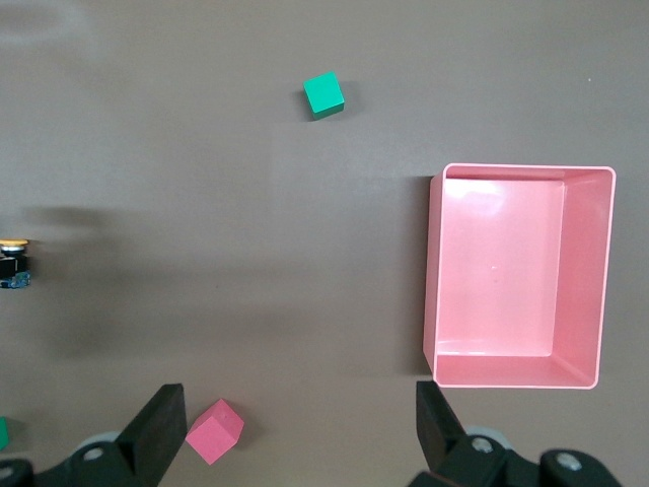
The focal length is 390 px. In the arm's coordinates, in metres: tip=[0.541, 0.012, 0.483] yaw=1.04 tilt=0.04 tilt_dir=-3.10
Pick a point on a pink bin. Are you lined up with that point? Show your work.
Pink bin: at (438, 274)
Spot straight below the gripper: (324, 257)
Gap right in the image ≈ 0.167 m
Gap up in the image ≈ -0.017 m
Image right, in the arm's axes = (cos(yaw), sin(yaw)) = (cos(1.04), sin(1.04)) = (0.506, 0.862)
Image up, in the arm's axes = (-sin(yaw), cos(yaw)) = (-0.862, 0.506)
Move = gap right * image right + gap up * image up = 0.167 * (0.506, 0.862) + (-0.017) * (-0.862, 0.506) = (0.099, 0.135) m
Goal = tip + move = (0.541, 0.012) + (0.099, 0.135) = (0.640, 0.147) m
Length of the move = sqrt(0.099^2 + 0.135^2) = 0.167 m
Lined up (within 0.02 m)? 0.167 >= 0.02, so no
